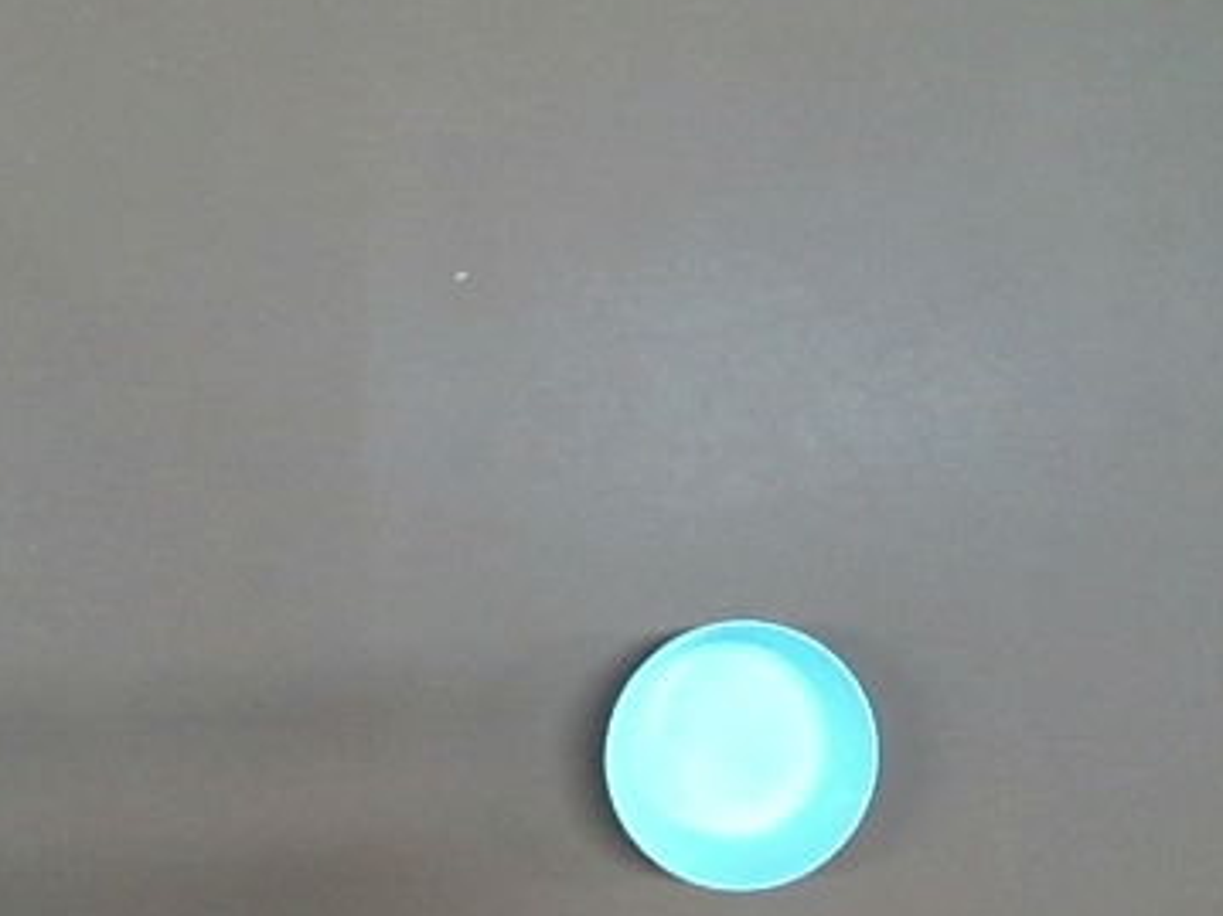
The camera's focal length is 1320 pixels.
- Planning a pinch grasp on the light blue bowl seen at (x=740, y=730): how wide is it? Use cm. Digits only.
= 12.0
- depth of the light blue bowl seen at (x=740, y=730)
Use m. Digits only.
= 0.609
